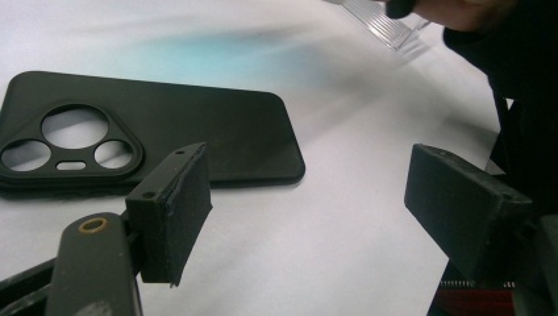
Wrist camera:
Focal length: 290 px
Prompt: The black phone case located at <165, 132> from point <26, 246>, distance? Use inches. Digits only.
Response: 3.2

